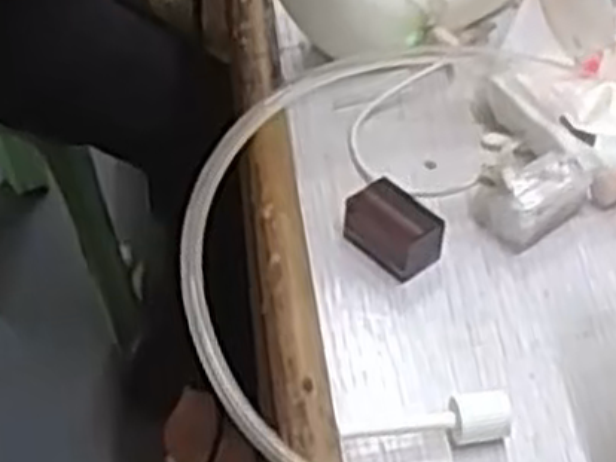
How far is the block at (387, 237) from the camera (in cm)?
49.6
